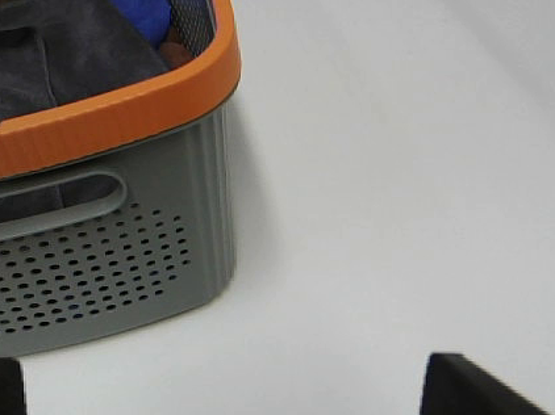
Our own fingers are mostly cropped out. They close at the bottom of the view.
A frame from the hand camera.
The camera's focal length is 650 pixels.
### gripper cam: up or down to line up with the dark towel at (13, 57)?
up

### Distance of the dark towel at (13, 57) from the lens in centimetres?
49.6 cm

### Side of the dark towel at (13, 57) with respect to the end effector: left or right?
left

